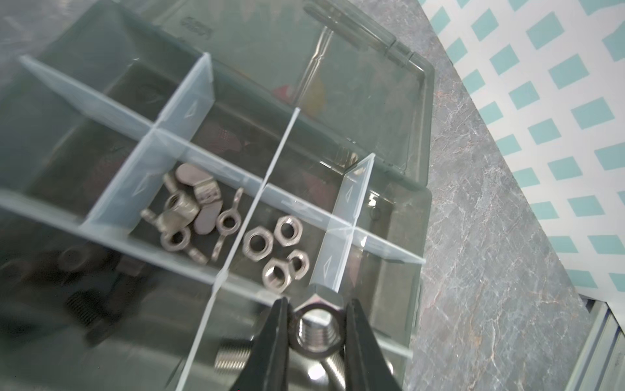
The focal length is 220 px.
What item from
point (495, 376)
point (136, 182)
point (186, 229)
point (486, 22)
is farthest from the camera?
point (486, 22)

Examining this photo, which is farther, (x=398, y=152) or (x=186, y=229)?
(x=398, y=152)

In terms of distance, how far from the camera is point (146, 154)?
13.5 cm

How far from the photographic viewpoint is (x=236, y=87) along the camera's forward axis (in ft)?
0.58

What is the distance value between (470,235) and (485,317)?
9.1cm

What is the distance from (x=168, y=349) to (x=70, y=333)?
5.9 cm

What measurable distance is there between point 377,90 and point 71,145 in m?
0.30

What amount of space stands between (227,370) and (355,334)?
0.446 feet

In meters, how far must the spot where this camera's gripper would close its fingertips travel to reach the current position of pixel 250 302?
0.11

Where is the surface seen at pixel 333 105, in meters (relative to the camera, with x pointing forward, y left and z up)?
(0.254, -0.020, 0.090)

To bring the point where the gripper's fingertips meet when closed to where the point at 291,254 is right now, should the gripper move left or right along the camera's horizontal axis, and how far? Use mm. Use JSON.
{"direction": "left", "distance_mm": 21}

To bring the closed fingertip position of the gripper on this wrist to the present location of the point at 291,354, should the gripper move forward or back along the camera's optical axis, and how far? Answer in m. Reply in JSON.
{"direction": "back", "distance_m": 0.026}

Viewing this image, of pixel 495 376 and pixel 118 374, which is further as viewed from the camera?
pixel 495 376

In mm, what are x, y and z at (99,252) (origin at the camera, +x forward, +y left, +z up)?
(133, 133, -36)

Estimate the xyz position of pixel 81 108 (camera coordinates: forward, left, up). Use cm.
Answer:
(15.4, 16.7, 5.4)

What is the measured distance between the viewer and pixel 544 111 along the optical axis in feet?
1.06

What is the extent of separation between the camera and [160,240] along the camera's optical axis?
16.6 cm

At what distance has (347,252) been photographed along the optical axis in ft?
0.52

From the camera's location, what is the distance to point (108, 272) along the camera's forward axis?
14.9 cm

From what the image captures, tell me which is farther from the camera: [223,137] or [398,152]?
[398,152]

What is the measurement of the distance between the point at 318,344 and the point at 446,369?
24.2cm

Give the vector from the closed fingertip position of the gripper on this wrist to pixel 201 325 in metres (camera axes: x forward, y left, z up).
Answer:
(0.026, 0.063, -0.020)

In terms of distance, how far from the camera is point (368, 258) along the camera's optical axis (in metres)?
0.22

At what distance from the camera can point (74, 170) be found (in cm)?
15.8

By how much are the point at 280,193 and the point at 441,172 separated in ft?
0.78

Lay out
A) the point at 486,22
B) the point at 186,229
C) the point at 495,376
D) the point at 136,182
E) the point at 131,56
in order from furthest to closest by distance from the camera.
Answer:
the point at 486,22 > the point at 495,376 > the point at 131,56 > the point at 186,229 > the point at 136,182

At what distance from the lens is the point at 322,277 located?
178 mm
